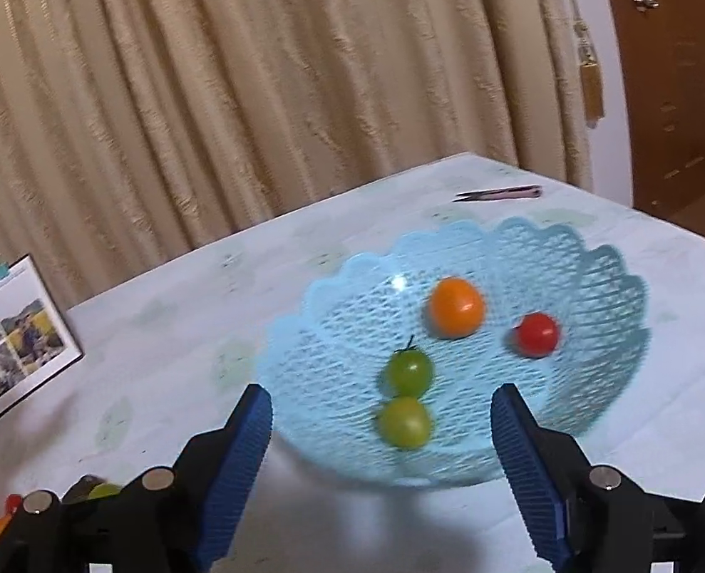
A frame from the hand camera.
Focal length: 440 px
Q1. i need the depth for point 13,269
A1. Roughly 0.410 m from the viewpoint.

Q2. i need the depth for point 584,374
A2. Roughly 0.206 m from the viewpoint.

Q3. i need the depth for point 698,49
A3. Roughly 1.249 m from the viewpoint.

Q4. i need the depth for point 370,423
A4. Roughly 0.239 m from the viewpoint.

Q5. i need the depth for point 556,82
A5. Roughly 0.946 m from the viewpoint.

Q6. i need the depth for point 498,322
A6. Roughly 0.281 m from the viewpoint.

